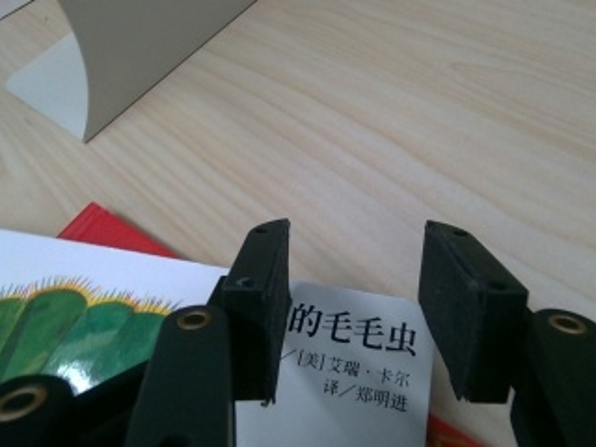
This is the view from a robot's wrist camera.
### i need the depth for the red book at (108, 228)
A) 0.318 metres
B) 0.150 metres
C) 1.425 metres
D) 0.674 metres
B

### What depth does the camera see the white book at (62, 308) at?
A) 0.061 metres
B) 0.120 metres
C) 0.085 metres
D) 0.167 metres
B

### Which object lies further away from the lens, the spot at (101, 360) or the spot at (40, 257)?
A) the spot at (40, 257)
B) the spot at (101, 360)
A

